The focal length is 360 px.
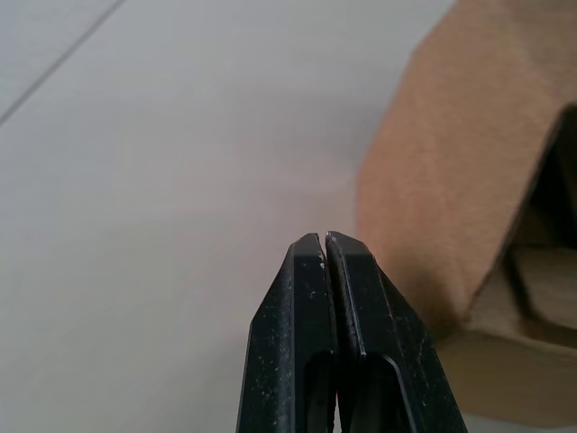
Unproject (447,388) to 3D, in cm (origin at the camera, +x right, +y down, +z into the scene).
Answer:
(2.5, 2.7, 5.6)

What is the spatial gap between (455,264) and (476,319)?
0.50 inches

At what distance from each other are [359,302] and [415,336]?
0.036ft

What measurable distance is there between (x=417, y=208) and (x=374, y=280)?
37mm

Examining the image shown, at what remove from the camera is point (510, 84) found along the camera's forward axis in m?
0.07

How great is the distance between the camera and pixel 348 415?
0.206ft

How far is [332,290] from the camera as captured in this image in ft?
0.23

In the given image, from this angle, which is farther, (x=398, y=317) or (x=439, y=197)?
(x=439, y=197)

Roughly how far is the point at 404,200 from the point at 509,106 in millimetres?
39

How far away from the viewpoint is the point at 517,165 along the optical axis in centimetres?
6.7

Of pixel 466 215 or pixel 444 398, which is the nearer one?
pixel 444 398

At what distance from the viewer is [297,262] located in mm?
71

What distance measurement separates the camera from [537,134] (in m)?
0.06

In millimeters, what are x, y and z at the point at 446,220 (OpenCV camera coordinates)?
(36, 1, 81)

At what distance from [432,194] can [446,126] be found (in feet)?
0.06

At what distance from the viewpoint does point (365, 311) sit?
62mm

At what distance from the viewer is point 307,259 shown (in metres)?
0.07

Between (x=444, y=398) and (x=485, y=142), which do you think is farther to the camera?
(x=485, y=142)

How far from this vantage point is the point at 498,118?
0.08 meters

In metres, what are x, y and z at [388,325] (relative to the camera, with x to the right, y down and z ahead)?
(0.017, 0.019, 0.060)
